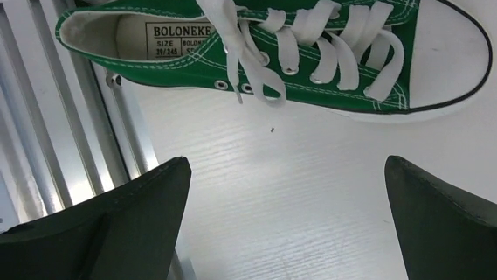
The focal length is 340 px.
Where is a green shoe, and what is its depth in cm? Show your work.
Position in the image: (362, 49)
Edges: (67, 11), (490, 66)
Size in the image = √((490 - 67)² + (66 - 11)²) = 427 px
Real size ≈ 24.6 cm
Distance = focal length · real size / size in the image = 340 · 24.6 / 427 = 19.6 cm
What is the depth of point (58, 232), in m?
0.070
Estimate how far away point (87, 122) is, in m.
0.269
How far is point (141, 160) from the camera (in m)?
0.283
